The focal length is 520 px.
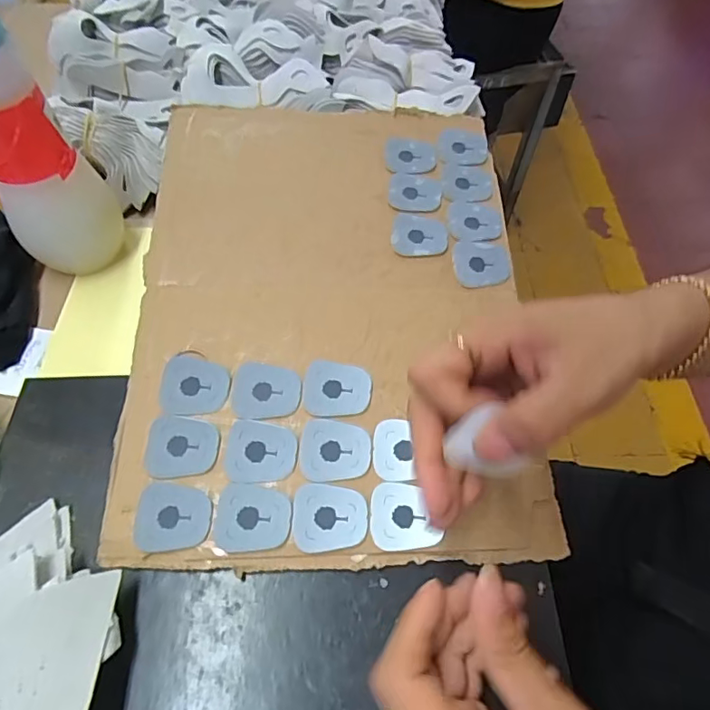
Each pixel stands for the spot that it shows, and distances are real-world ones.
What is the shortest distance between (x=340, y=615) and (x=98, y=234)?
31.5cm

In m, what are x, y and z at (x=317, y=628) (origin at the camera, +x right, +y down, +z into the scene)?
(-0.019, 0.136, 0.258)

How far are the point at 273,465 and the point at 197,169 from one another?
0.23m

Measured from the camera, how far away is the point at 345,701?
240 mm

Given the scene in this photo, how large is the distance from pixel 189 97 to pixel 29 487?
0.34 meters

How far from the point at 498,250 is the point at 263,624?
270 millimetres

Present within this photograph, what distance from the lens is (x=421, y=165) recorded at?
1.272 feet

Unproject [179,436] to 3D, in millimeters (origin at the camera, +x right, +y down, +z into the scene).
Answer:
(-97, 45, 288)

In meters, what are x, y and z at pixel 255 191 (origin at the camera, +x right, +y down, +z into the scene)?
(-0.071, -0.116, 0.372)

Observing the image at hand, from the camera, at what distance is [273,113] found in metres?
0.40

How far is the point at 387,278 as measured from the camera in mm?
346

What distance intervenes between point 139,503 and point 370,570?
0.416 feet

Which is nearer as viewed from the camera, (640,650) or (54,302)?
(640,650)

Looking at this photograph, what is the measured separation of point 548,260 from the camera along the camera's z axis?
1426mm

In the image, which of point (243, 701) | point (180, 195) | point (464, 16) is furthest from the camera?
point (464, 16)

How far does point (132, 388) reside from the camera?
304 mm

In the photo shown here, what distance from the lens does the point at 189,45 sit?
0.47m

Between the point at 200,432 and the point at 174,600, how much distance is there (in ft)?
0.28

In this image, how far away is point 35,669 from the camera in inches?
8.55

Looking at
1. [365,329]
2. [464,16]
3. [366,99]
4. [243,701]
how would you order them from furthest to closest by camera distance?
[464,16]
[366,99]
[365,329]
[243,701]

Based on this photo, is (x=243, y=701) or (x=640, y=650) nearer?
(x=243, y=701)

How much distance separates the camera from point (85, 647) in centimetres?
22.7

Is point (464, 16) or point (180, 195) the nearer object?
point (180, 195)
